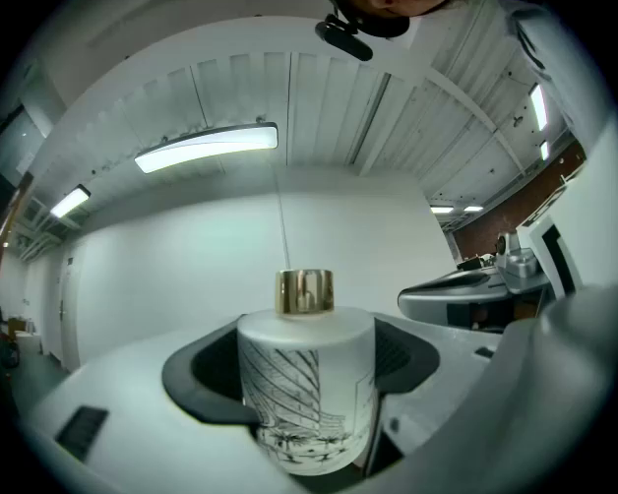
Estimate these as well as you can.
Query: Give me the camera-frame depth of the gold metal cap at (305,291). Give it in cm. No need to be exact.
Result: 9 centimeters
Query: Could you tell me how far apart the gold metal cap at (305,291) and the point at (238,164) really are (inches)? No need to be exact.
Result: 70 inches
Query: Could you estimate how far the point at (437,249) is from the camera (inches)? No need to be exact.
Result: 57 inches
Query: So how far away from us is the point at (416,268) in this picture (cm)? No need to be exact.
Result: 131 centimeters
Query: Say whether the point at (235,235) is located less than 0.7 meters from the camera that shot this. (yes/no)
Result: no
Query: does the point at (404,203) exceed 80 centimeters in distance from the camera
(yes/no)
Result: yes
